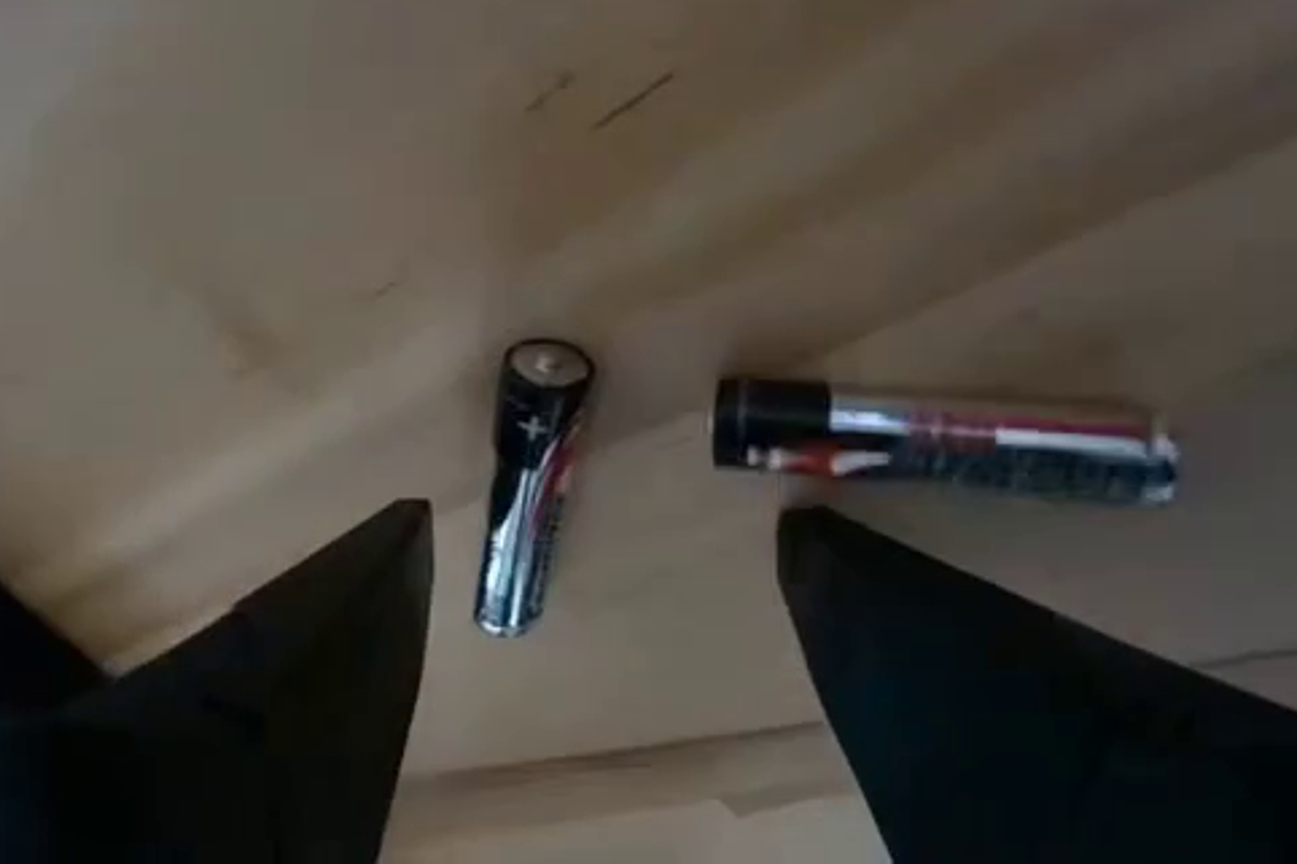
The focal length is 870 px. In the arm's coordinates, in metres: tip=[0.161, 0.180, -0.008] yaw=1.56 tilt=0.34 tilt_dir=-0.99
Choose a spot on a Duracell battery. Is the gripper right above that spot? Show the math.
Duracell battery: at (1069, 450)
Spot straight below the gripper: (614, 522)
Gap right in the image ~ 0.046 m
Gap up in the image ~ 0.022 m
Image right, in the arm's axes = (cos(yaw), sin(yaw)) = (cos(1.56), sin(1.56)) = (0.011, 1.000)
Image up, in the arm's axes = (-sin(yaw), cos(yaw)) = (-1.000, 0.011)
Move = gap right * image right + gap up * image up = 0.046 * (0.011, 1.000) + 0.022 * (-1.000, 0.011) = (-0.021, 0.046) m
Target = tip + move = (0.161, 0.180) + (-0.021, 0.046) = (0.140, 0.226) m
Length of the move = sqrt((-0.021)**2 + 0.046**2) = 0.051 m
Lined up (within 0.02 m)? 0.051 >= 0.02, so no
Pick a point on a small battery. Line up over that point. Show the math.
Small battery: at (550, 367)
Spot straight below the gripper: (614, 522)
Gap right in the image ~ -0.007 m
Gap up in the image ~ 0.025 m
Image right, in the arm's axes = (cos(yaw), sin(yaw)) = (cos(1.56), sin(1.56)) = (0.011, 1.000)
Image up, in the arm's axes = (-sin(yaw), cos(yaw)) = (-1.000, 0.011)
Move = gap right * image right + gap up * image up = -0.007 * (0.011, 1.000) + 0.025 * (-1.000, 0.011) = (-0.025, -0.007) m
Target = tip + move = (0.161, 0.180) + (-0.025, -0.007) = (0.136, 0.173) m
Length of the move = sqrt((-0.025)**2 + (-0.007)**2) = 0.026 m
Already lined up (within 0.02 m)? 0.026 >= 0.02, so no
